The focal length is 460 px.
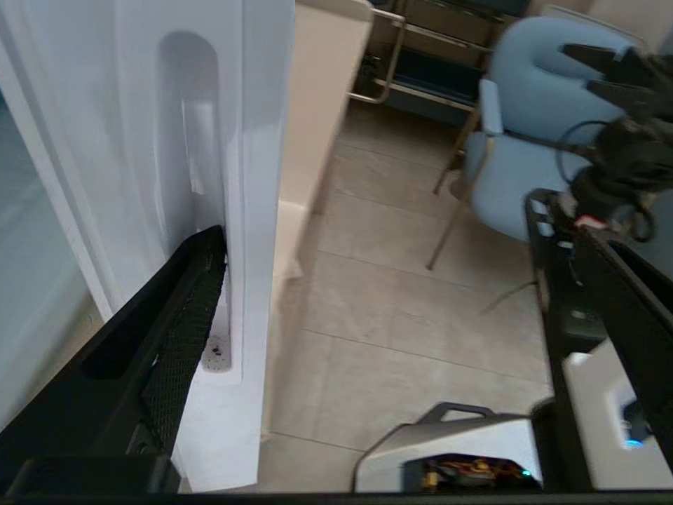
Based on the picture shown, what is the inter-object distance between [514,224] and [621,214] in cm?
74.4

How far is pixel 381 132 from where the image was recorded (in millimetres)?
2190

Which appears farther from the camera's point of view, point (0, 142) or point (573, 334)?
point (573, 334)

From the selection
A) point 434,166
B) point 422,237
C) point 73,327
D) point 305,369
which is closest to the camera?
point 73,327

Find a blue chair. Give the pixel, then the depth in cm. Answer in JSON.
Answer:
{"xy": [517, 140], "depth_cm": 157.9}

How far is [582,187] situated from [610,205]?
0.05m

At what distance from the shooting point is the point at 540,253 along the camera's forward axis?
0.65m

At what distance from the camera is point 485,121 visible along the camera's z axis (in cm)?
136.0

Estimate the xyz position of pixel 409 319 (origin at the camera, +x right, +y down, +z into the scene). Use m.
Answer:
(0.253, 0.227, 1.554)

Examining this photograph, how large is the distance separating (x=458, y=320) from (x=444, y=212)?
1.766 ft

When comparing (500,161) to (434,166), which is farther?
(434,166)

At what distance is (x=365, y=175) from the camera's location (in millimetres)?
1971

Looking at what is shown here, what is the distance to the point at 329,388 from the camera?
4.381 feet

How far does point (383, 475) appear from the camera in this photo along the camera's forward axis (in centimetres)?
97.6

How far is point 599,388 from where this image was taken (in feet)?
1.67

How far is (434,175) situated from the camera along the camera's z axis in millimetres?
2077

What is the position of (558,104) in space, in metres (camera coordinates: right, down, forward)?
(0.757, -0.506, 1.514)

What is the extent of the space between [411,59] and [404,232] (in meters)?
0.84
